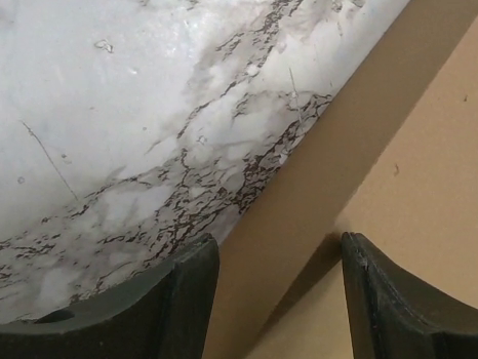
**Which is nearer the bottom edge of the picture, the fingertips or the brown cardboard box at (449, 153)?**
the fingertips

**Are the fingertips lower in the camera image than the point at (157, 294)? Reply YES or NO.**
NO

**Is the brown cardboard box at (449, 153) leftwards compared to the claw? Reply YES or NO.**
NO

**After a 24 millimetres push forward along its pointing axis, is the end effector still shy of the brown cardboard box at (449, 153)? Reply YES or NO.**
YES

